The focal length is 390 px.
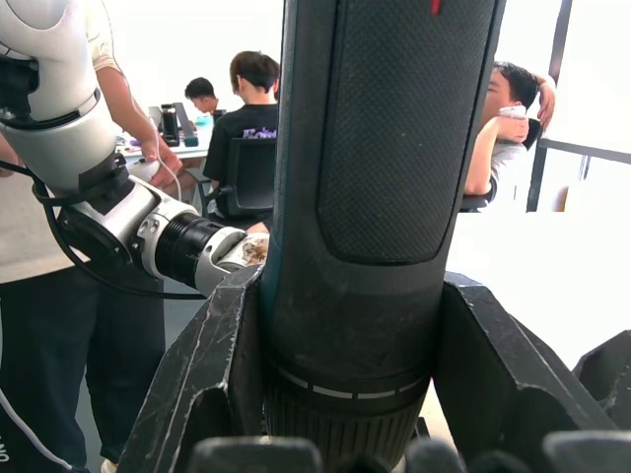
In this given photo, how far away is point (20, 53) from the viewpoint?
195 millimetres

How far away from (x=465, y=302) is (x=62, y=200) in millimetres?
291

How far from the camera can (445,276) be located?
0.08 m

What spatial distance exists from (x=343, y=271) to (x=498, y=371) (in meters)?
0.03

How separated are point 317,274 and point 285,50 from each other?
0.04 meters

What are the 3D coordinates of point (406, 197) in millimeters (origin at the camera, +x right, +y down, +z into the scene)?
(15, -6, 64)

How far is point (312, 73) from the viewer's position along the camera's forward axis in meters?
0.06

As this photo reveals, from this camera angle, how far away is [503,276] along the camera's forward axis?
1.509 ft

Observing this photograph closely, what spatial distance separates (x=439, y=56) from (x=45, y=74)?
0.766 feet

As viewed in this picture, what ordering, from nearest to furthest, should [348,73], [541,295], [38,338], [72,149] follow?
[348,73], [72,149], [541,295], [38,338]

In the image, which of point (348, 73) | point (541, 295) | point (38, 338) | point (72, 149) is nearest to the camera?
point (348, 73)

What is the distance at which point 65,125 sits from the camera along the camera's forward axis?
0.24 m

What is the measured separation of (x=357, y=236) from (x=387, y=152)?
0.01m

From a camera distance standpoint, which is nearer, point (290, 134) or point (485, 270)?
point (290, 134)

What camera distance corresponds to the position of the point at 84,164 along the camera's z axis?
26.2 centimetres

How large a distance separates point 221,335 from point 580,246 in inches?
24.66

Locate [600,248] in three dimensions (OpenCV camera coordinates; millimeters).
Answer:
(406, 22, 539)

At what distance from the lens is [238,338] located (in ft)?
0.21

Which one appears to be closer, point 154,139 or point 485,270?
point 485,270

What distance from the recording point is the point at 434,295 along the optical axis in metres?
0.07

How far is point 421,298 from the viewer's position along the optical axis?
0.236 ft

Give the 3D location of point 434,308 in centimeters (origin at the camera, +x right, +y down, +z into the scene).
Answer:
(2.4, 1.5, 7.6)

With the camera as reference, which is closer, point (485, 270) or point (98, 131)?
point (98, 131)
